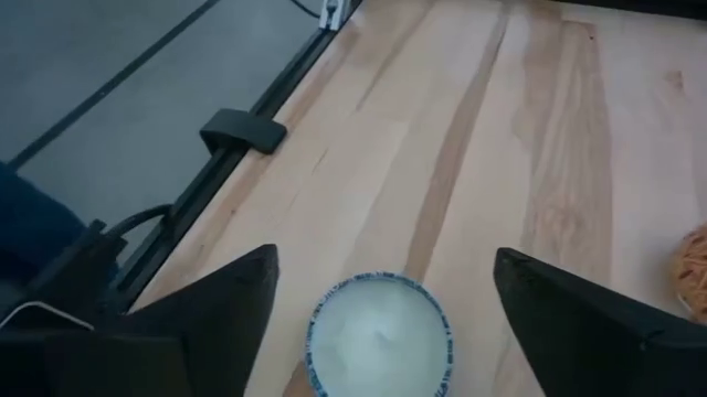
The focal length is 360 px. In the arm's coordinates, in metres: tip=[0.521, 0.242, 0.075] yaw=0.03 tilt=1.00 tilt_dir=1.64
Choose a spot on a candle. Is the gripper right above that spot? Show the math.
Candle: at (379, 330)
Spot straight below the gripper: (386, 340)
Gap right in the picture: about -0.003 m
Gap up in the picture: about 0.005 m
Picture right, in the arm's axes = (cos(yaw), sin(yaw)) = (cos(0.03), sin(0.03)) = (1.000, 0.030)
Picture up, in the arm's axes = (-sin(yaw), cos(yaw)) = (-0.030, 1.000)
Move = gap right * picture right + gap up * picture up = -0.003 * (1.000, 0.030) + 0.005 * (-0.030, 1.000) = (-0.003, 0.005) m
New position = tip + move = (0.521, 0.242) + (-0.003, 0.005) = (0.518, 0.247) m
Distance to move = sqrt((-0.003)^2 + 0.005^2) = 0.006 m
Lined up (within 0.02 m)? 0.006 < 0.02, so yes
